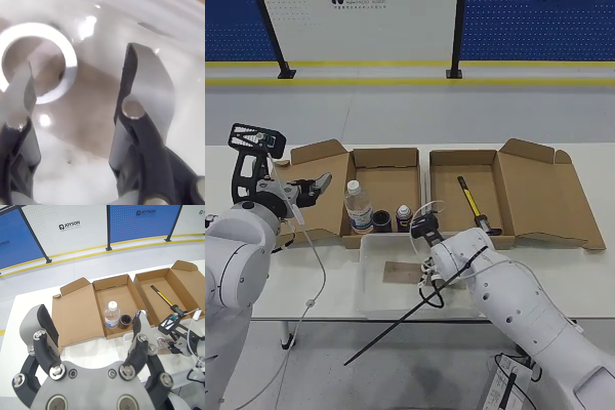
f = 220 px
Distance from camera: which is greater, the surface at <13, 134> or the surface at <115, 25>?
A) the surface at <115, 25> B) the surface at <13, 134>
A)
Distance from camera: which is greater, the surface at <31, 88> or the surface at <105, 169>?
A) the surface at <105, 169> B) the surface at <31, 88>
A)
Distance from camera: which is greater, the surface at <47, 202> or the surface at <185, 81>?
A) the surface at <185, 81> B) the surface at <47, 202>
B)
What's the 3D distance the surface at <185, 81> to the surface at <31, 88>?
A) 8.1 inches B) 15.1 inches C) 4.4 inches D) 2.3 inches
C)
How long would a straight line from the surface at <105, 169> to the surface at <82, 73> be?
A) 3.5 inches B) 2.0 inches
A)
Depth of the surface at <82, 73> from the viewer?
A) 5.8 inches B) 2.7 inches
A)
The surface at <115, 25> and the surface at <13, 134>: distance?
A) 3.6 inches B) 1.0 inches C) 6.8 inches D) 1.9 inches
A)
